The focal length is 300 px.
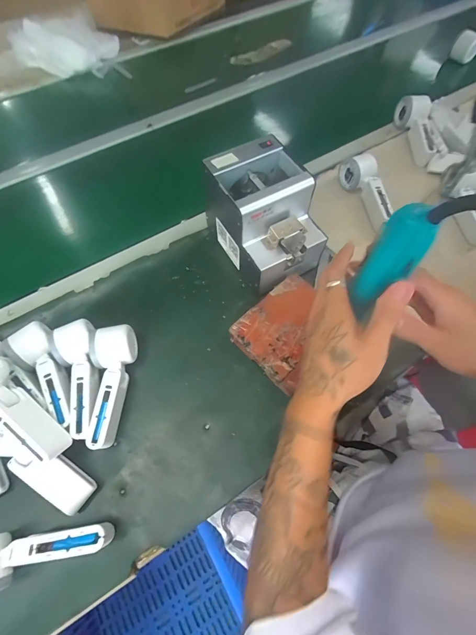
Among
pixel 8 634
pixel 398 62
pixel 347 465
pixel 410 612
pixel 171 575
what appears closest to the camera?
pixel 410 612

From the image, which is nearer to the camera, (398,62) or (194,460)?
(194,460)

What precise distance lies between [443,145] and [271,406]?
2.135 feet

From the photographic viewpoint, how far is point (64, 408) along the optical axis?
0.40 meters

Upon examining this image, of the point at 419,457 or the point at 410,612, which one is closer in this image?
the point at 410,612

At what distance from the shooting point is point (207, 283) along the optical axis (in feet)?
1.72

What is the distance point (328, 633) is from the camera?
239 mm

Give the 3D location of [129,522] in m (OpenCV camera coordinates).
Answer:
(-0.135, 0.256, 0.373)

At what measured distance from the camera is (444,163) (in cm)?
61.9

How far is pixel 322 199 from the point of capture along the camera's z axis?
605 mm

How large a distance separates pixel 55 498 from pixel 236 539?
321 millimetres

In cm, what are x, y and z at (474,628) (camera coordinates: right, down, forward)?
(15.3, 20.1, 19.2)

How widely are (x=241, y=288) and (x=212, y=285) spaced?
0.05 meters

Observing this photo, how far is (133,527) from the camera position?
1.214ft

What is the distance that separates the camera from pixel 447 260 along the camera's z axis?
0.54 meters

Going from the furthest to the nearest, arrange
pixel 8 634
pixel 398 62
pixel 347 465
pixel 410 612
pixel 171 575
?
pixel 398 62
pixel 171 575
pixel 347 465
pixel 8 634
pixel 410 612

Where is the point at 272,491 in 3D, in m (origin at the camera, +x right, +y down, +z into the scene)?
(0.033, 0.167, 0.285)

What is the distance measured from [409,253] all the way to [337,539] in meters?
0.39

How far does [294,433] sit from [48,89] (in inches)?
42.94

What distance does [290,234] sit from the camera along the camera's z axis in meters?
0.44

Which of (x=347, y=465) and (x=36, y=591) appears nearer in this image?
(x=36, y=591)

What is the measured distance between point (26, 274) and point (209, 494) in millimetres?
744

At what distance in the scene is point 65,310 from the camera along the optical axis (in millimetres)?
487
